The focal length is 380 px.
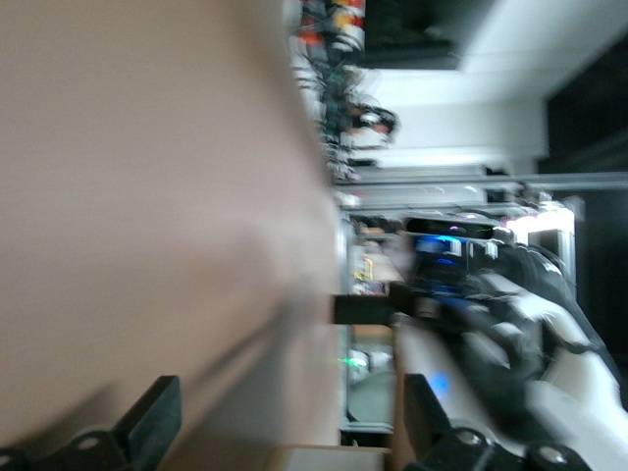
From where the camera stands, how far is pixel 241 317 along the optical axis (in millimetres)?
310

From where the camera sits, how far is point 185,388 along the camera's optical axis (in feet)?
0.686

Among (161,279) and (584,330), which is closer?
(161,279)

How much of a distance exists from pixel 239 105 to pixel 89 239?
20.8cm

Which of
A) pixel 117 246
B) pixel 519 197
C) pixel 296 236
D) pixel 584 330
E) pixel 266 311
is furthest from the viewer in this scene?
pixel 519 197

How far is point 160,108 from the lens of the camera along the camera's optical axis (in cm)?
18.5

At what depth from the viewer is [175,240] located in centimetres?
20.0

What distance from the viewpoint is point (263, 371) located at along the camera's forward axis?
0.376 meters

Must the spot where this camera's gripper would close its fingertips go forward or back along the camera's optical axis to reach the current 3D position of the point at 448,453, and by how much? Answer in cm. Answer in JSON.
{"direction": "back", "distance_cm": 6.6}

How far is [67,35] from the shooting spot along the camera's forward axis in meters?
0.126

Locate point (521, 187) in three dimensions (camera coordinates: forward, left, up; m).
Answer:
(1.359, -0.734, 0.187)

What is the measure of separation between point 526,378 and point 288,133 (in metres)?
0.417

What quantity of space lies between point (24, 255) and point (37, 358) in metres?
0.031

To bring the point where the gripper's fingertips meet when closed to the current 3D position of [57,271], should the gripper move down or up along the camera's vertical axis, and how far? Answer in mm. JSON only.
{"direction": "up", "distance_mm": 52}

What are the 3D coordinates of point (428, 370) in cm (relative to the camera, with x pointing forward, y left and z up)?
(24.9, -7.3, -8.6)

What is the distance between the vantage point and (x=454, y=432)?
4.25 inches

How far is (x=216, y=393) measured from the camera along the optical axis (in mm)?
254

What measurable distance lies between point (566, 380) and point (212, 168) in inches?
18.51

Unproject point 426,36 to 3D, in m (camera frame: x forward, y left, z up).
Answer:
(0.925, -0.267, 0.497)

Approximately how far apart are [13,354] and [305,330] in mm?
569

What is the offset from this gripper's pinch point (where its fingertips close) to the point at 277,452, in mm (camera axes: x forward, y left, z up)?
(253, 34, -173)

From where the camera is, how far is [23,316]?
4.24 inches

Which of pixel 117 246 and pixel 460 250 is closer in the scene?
pixel 117 246

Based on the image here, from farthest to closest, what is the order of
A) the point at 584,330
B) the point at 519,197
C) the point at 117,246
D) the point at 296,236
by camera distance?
the point at 519,197 > the point at 296,236 > the point at 584,330 > the point at 117,246

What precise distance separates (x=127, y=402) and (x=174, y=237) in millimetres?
81

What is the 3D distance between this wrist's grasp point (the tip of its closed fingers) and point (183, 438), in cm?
8.7

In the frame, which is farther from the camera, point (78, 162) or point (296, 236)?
point (296, 236)
